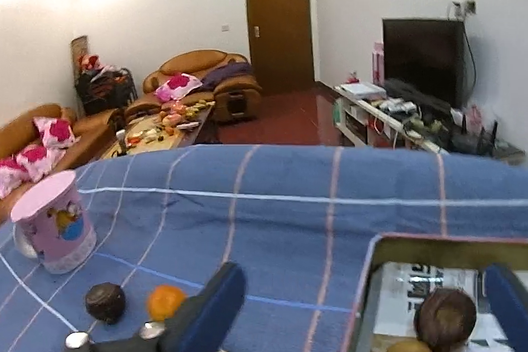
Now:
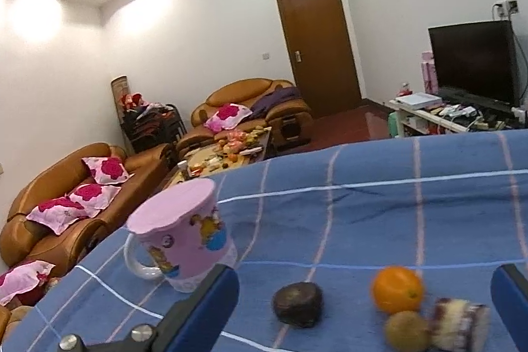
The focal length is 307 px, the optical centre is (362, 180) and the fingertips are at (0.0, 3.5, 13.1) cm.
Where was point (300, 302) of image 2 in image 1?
[98, 302]
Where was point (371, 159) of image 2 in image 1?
[206, 167]
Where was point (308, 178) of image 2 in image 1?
[155, 178]
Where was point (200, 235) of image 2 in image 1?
[56, 226]
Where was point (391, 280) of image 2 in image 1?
[161, 300]
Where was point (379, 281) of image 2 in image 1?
[153, 298]
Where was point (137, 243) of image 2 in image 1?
[19, 227]
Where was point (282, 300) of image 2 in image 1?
[89, 298]
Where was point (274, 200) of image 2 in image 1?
[129, 196]
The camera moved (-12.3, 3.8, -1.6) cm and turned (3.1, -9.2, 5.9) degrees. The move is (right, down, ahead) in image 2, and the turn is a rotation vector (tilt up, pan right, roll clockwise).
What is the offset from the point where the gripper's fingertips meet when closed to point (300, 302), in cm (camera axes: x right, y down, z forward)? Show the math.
Match in image 1: (98, 302)
Lens distortion: too large to triangulate
Estimated depth ≈ 19.5 cm
Right of the camera ≈ -4.3 cm
Down from the camera ≈ 8.4 cm
From the fingertips = (right, down, depth) − fingertips = (-4.3, 8.4, 19.5) − (0.0, 3.5, 13.1) = (-4.3, 4.9, 6.4) cm
Between the fingers? no
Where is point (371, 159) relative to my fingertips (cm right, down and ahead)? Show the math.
Match in image 1: (206, 167)
Lens distortion: too large to triangulate
Estimated depth ≈ 31.9 cm
Right of the camera = (x − centre x) × depth / focal length = (371 − 362) × 31.9 / 307 = 0.9 cm
Down from the camera = (y − centre y) × depth / focal length = (159 − 180) × 31.9 / 307 = -2.2 cm
From the fingertips = (right, down, depth) − fingertips = (0.9, -2.2, 31.9) − (0.0, 3.5, 13.1) = (0.9, -5.7, 18.8) cm
Between the fingers? no
